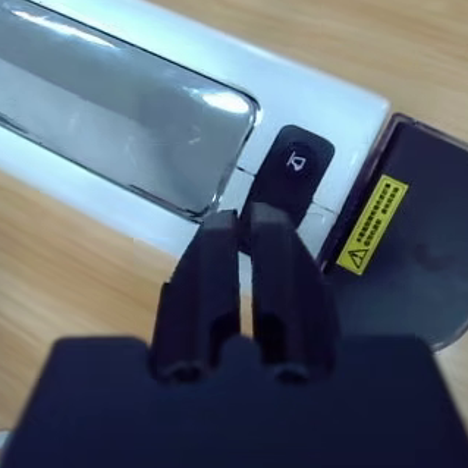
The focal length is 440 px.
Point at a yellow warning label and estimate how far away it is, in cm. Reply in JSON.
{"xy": [374, 225], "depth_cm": 19.8}
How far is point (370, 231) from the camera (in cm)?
19.8
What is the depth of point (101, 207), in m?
0.180
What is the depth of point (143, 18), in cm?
17.5
